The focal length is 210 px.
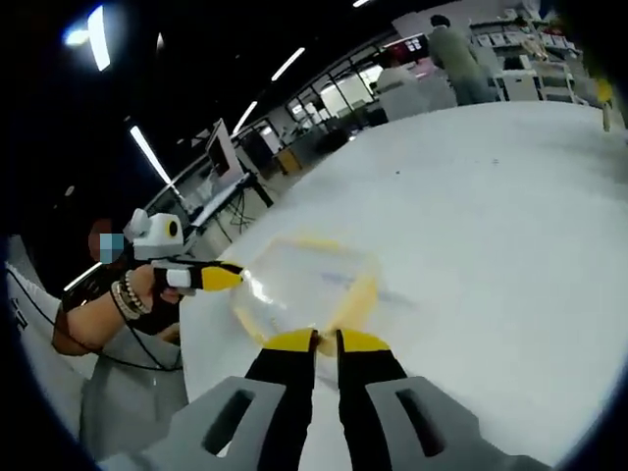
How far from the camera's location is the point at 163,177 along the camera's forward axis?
167.50 inches

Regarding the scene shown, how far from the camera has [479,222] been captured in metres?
0.20

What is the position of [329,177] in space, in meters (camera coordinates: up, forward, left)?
(0.198, 0.647, -0.022)

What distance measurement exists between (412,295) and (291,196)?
592 millimetres

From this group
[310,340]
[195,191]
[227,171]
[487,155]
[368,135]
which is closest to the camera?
[310,340]

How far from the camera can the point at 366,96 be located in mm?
4510

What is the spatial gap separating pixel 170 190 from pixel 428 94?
20.167ft

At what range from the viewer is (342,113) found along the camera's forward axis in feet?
16.37

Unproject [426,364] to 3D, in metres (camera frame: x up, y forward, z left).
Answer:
(-0.102, 0.130, -0.084)

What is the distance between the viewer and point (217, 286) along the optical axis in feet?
0.73

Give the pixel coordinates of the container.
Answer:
(303,284)

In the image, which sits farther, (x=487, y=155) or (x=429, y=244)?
(x=487, y=155)

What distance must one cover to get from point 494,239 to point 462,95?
2.29m

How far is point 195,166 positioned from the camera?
4909 millimetres

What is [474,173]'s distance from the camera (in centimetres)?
26.6

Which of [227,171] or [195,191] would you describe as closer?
[227,171]

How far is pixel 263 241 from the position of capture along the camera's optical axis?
0.53m

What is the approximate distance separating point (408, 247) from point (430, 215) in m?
0.06
